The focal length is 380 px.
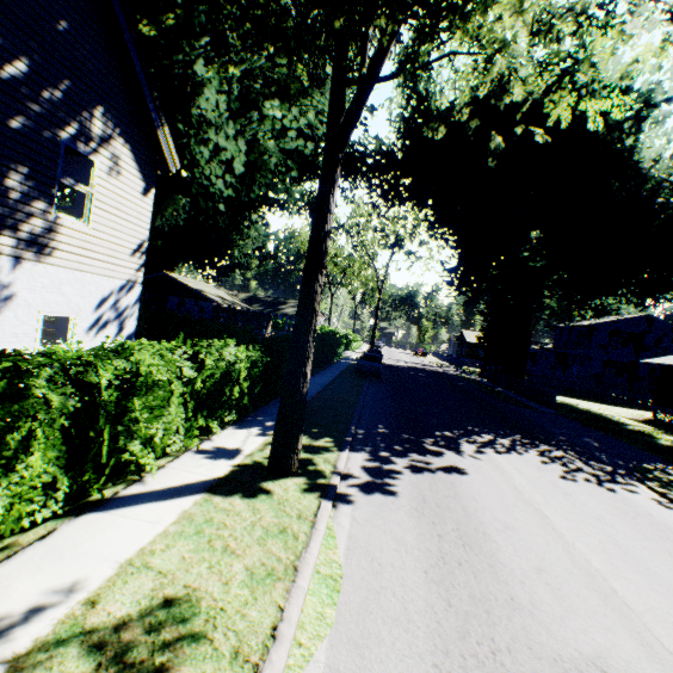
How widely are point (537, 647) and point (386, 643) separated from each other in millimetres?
1780

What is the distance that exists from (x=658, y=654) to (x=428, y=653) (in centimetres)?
289

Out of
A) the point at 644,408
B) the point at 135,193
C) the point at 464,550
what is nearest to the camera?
the point at 464,550

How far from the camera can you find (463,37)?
5.88 m

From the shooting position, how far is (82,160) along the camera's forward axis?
10.9m

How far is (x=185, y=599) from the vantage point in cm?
397

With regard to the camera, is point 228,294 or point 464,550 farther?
point 228,294

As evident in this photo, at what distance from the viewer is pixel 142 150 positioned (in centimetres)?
1010

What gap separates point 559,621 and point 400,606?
2.05 m

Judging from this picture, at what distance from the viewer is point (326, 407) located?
14.6 m

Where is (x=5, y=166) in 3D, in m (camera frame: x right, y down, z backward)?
(-5.76, -2.95, -6.76)

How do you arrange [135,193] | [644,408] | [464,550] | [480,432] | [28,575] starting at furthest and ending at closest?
[644,408] > [480,432] > [135,193] > [464,550] > [28,575]

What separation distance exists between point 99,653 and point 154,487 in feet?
10.5

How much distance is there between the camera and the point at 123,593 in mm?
3922

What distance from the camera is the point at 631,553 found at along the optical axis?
6808 mm

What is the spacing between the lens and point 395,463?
9.69 metres

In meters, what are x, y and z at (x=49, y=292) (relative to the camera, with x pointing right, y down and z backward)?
(-5.95, -0.89, -7.98)

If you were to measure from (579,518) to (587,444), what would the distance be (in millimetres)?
9452

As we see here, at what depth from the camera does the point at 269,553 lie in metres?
4.99

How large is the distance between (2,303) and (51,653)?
630 cm

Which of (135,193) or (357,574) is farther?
(135,193)

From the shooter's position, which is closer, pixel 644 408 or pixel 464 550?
pixel 464 550

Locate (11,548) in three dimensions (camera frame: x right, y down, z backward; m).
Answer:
(-3.72, 2.43, -4.33)
